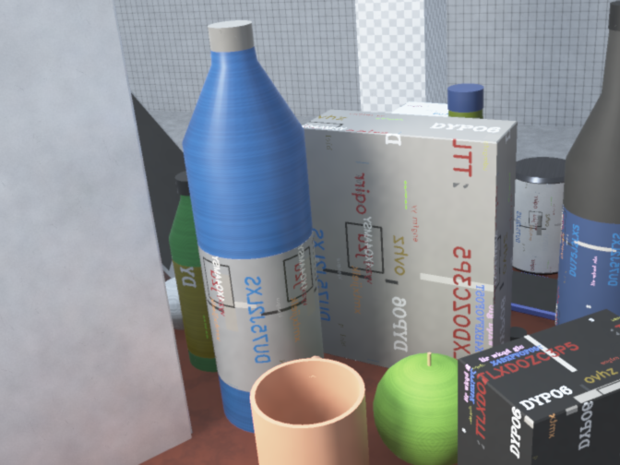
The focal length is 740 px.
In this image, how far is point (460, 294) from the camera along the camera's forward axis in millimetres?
592

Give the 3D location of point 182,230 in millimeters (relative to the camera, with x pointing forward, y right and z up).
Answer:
(629, -108, 2)

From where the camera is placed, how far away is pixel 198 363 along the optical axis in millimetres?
678

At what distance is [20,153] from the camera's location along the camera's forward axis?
0.452 meters

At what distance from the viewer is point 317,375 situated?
0.528 m

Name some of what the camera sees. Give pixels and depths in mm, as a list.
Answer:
- can (538,214): 761 mm
- bottle (251,220): 516 mm
- box (411,232): 592 mm

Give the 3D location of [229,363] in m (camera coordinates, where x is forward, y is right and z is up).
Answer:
(0.576, -0.062, -0.102)

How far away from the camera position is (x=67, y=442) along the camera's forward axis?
52.9cm

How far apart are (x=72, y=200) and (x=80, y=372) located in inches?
4.90

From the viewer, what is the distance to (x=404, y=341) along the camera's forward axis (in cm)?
63.8

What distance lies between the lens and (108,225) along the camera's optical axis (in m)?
0.499

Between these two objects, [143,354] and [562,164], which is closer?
[143,354]

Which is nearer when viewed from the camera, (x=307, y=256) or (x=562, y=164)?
(x=307, y=256)

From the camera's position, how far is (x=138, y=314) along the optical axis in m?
0.533

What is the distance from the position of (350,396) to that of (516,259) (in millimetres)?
350

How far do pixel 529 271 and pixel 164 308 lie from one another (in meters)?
0.420

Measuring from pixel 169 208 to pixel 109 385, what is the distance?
1.408 feet
